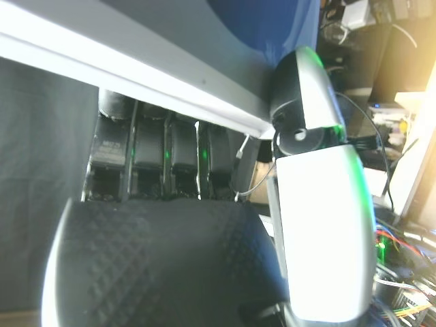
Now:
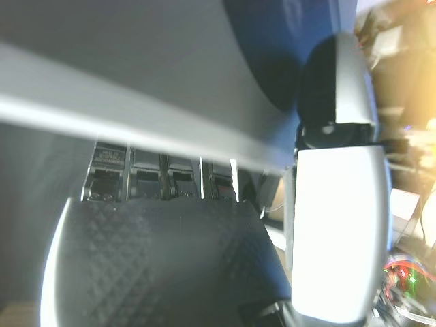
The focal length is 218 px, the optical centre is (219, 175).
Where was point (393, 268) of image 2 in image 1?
hidden
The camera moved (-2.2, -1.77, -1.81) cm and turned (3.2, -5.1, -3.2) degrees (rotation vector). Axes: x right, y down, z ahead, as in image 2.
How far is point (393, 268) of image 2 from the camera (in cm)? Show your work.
Match in image 1: hidden, so can't triangulate
Depth by eye ≈ 29.1 cm
